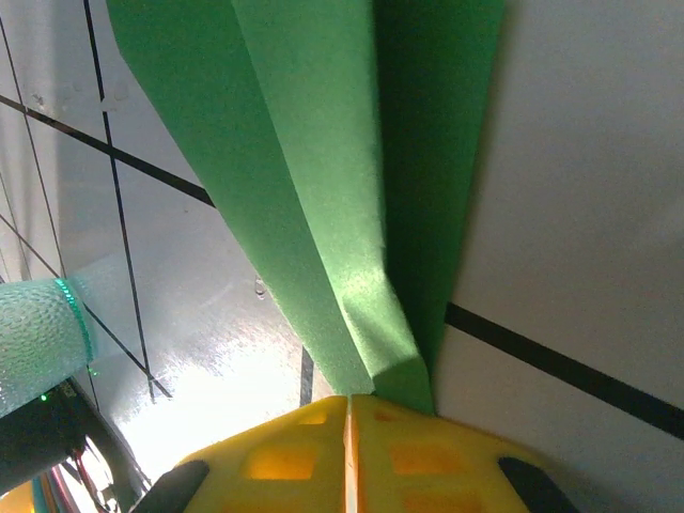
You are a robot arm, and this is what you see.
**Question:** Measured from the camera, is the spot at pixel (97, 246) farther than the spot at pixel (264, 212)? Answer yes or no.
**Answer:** Yes.

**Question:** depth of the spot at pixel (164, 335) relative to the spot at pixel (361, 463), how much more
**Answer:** Around 3.9 inches.

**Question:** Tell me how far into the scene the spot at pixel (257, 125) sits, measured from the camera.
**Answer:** Around 3.6 inches.

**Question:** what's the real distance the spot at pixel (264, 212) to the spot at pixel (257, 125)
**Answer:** Around 0.8 inches.

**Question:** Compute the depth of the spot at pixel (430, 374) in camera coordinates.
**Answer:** Around 3.0 inches.

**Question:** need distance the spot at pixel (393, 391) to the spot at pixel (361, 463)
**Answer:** Around 0.9 inches.

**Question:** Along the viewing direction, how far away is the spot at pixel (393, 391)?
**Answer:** Around 3.4 inches.

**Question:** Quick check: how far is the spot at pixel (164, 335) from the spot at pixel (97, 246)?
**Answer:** Around 2.3 inches.

